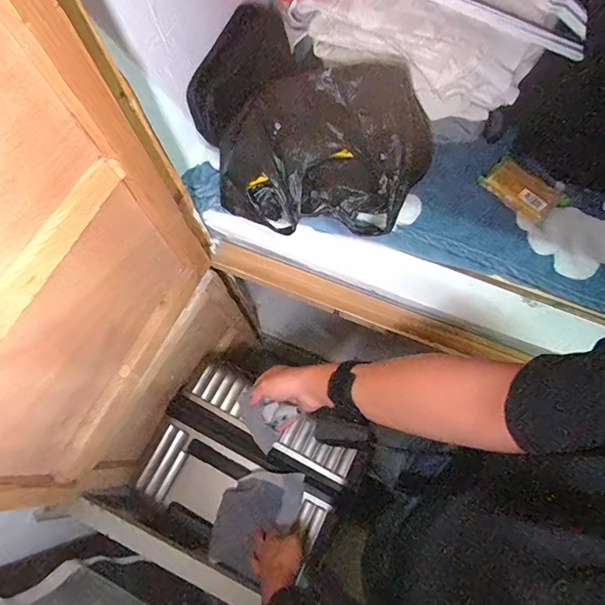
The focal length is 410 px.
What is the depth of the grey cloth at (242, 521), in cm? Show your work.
Edges: (298, 472), (243, 578)
Actual size ≈ 20.0 cm
Size in pixels = √((298 - 243)² + (578 - 472)²) = 119 px
Distance from the camera = focal length · actual size / size in pixels = 410 · 20.0 / 119 = 68.9 cm
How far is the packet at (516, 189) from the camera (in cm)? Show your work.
Edges: (500, 159), (566, 205)
Actual size ≈ 11.7 cm
Size in pixels = √((566 - 500)² + (205 - 159)²) = 80 px
Distance from the camera = focal length · actual size / size in pixels = 410 · 11.7 / 80 = 60.0 cm
